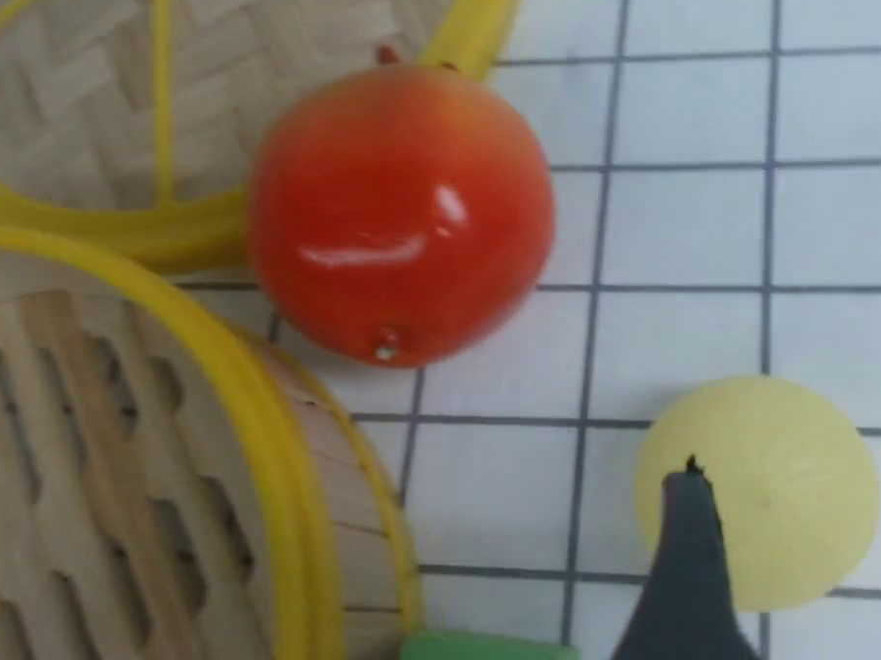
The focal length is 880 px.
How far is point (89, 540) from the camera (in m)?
0.233
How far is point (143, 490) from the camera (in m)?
0.236
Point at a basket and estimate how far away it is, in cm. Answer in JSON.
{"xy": [156, 515], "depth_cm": 23.4}
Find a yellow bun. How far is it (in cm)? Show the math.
Location: (776, 444)
Edges: (657, 420), (861, 557)
Apparent span = sqrt((861 - 657)^2 + (557 - 420)^2) = 246 px
Actual span ≈ 5.5 cm
Depth = focal length * actual span / apparent span = 880 * 5.5 / 246 = 19.7 cm
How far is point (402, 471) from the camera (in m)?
0.252
